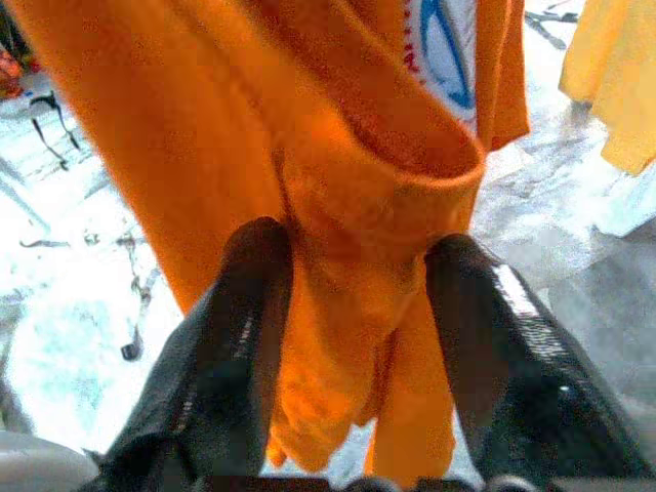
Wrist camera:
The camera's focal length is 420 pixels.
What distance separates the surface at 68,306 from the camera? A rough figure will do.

99 cm

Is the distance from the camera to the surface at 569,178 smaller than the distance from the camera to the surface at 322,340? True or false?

false

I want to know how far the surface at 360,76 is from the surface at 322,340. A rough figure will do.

7 cm

